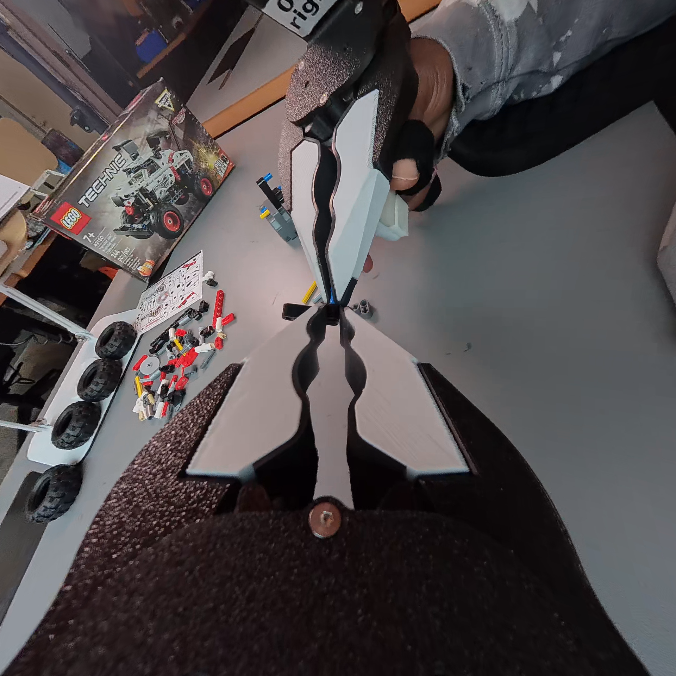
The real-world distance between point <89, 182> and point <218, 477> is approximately 50 centimetres.
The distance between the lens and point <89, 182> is 38 centimetres.
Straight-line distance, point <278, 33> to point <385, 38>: 79 centimetres.
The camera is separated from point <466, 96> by 20 centimetres.
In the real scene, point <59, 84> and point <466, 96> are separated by 74 centimetres, point to point.
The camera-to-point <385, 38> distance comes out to 14 centimetres.
